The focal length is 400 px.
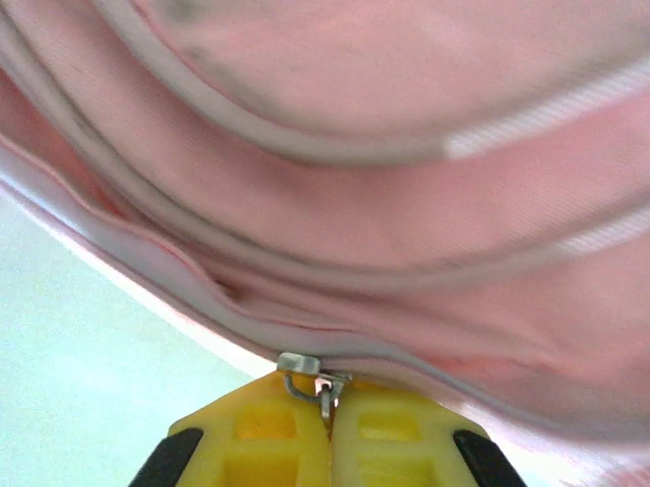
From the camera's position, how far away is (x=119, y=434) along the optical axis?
15.0 centimetres

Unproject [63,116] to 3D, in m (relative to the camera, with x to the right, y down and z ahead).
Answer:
(-0.077, -0.038, 0.118)

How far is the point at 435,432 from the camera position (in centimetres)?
6.4

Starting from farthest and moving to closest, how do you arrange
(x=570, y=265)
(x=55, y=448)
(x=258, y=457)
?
(x=55, y=448) → (x=570, y=265) → (x=258, y=457)

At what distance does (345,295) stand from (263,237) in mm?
28

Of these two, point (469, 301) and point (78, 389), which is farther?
point (78, 389)

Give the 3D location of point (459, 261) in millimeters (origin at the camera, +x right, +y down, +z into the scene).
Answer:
(37, 5, 107)

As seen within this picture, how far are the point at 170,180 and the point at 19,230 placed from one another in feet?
0.260

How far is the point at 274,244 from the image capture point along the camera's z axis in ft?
0.366

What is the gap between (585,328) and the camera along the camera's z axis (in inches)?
4.12

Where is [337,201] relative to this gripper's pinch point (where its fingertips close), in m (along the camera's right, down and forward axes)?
(0.003, -0.046, 0.019)

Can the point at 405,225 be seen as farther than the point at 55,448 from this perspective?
No

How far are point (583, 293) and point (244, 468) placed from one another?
95 millimetres

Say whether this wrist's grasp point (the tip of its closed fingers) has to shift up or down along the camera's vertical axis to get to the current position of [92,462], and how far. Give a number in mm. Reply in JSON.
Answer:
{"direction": "down", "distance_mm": 49}

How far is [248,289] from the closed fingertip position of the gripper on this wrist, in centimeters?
3.5

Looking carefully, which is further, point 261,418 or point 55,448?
point 55,448

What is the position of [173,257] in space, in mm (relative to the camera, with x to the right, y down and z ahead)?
(-41, 4, 109)

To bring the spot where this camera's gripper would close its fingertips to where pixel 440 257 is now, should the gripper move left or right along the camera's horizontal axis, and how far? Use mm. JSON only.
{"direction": "right", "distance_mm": 30}

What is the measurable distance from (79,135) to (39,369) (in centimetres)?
9.2

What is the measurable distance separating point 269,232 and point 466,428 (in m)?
0.069

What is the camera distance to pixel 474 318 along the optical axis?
106 mm

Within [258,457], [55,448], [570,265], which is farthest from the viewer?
[55,448]

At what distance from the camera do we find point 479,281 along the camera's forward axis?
4.19 inches

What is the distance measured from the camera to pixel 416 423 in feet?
0.224

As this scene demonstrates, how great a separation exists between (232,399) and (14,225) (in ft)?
0.422

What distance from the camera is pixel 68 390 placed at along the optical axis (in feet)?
0.489

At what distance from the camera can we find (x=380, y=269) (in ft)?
0.358
